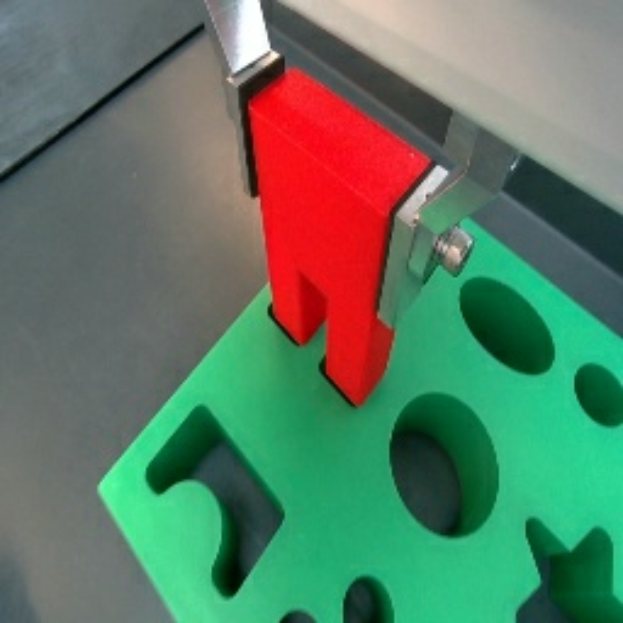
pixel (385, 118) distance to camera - 345 mm
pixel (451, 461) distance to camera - 228 mm
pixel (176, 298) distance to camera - 273 mm
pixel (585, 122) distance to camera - 60 mm
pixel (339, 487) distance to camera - 177 mm
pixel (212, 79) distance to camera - 367 mm
